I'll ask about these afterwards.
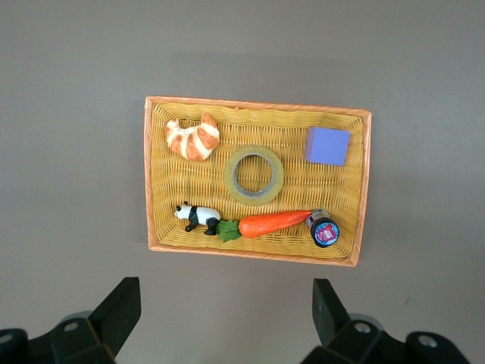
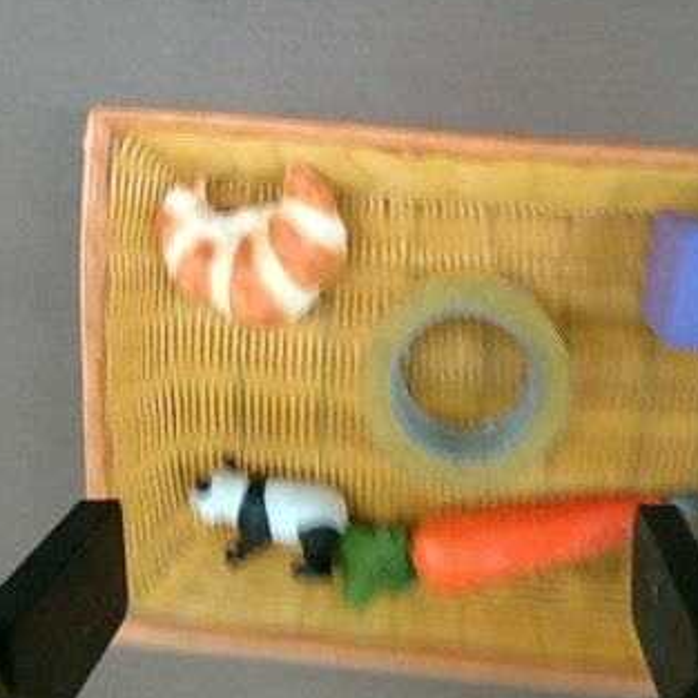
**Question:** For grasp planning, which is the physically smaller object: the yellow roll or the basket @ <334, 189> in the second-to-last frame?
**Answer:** the yellow roll

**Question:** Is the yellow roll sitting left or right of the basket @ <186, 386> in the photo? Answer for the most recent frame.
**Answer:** right

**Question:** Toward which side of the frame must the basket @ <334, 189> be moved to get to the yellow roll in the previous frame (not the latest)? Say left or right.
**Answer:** left

